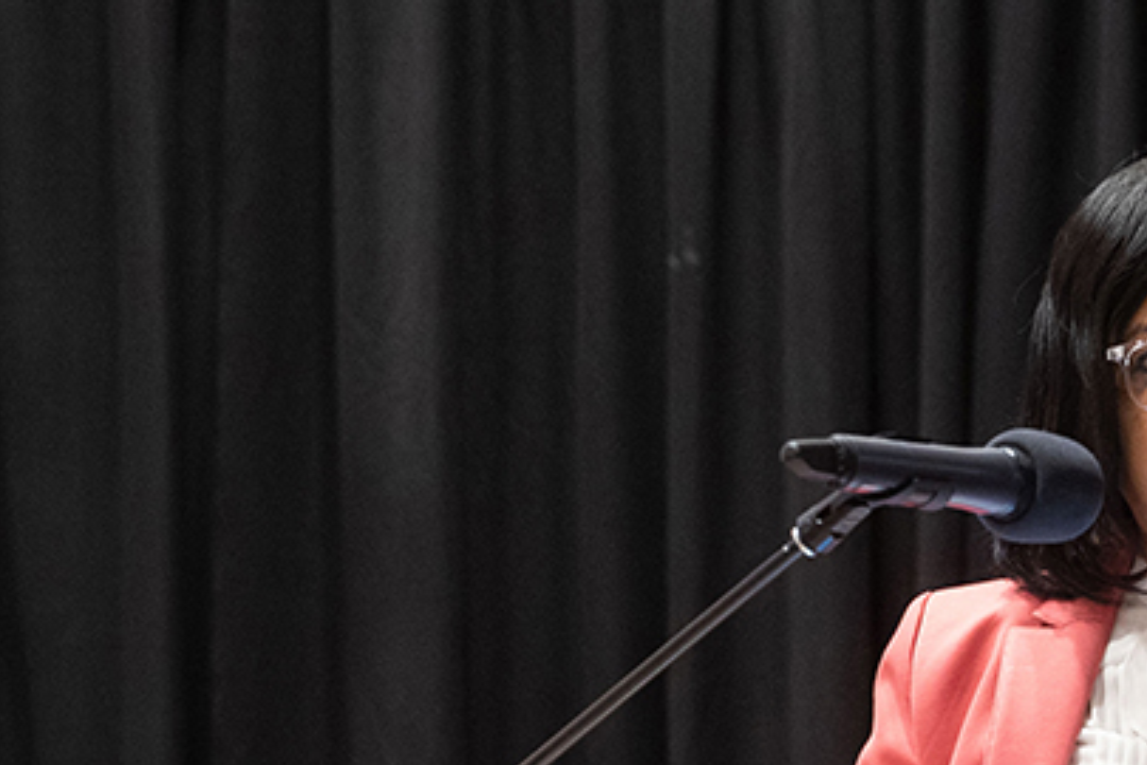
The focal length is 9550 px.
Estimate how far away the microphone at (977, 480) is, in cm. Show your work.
Opposite edges: (782, 460), (1099, 462)
Actual size across the view ≈ 14.5 cm
Apparent size = sqrt((1099 - 782)^2 + (462 - 460)^2) = 317 px
Depth = focal length * actual size / apparent size = 9550 * 14.5 / 317 = 436.8 cm
